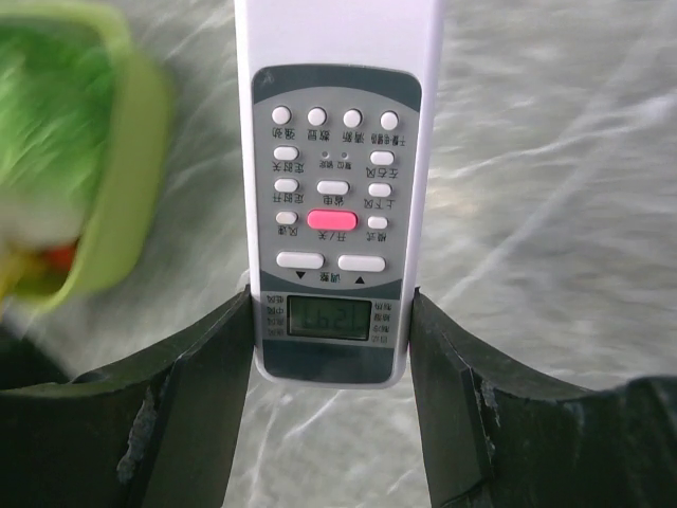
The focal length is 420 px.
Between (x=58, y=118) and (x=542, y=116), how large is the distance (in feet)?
1.058

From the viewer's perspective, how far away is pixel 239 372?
0.123 metres

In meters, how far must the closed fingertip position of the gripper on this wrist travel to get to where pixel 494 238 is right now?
0.174

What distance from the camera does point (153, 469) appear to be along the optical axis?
0.071m

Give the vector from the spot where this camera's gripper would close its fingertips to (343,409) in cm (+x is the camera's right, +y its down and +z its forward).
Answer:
(0.3, 10.4, 17.5)

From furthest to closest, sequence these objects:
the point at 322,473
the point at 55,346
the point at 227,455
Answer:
1. the point at 55,346
2. the point at 322,473
3. the point at 227,455

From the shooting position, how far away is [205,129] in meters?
0.401

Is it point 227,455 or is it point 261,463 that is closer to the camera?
point 227,455

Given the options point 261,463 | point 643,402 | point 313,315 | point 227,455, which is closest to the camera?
point 643,402

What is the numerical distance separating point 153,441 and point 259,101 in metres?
0.084

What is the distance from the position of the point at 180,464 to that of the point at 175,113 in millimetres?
409

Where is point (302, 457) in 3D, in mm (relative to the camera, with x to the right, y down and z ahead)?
(-36, 167, 336)

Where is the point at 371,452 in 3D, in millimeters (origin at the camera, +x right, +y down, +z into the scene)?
(19, 151, 312)

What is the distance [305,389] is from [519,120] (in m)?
0.259

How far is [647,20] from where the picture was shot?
254 mm

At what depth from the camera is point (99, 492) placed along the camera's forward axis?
6.1 centimetres

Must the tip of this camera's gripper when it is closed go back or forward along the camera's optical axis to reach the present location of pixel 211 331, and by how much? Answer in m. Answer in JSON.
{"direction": "back", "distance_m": 0.045}

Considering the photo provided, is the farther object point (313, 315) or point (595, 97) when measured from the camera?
point (595, 97)

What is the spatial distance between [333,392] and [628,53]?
1.010 feet

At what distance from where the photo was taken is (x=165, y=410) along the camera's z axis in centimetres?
7.5

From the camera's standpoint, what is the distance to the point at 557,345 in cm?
26.4

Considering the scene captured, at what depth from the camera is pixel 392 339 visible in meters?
0.135

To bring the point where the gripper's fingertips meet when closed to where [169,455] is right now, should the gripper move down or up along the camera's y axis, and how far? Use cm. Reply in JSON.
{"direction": "down", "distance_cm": 1.9}

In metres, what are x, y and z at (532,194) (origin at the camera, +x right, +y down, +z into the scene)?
(0.124, -0.038, 0.275)

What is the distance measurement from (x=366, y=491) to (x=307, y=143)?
0.290 metres

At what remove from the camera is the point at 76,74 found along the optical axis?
0.284m

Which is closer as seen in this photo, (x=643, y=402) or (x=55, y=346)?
(x=643, y=402)
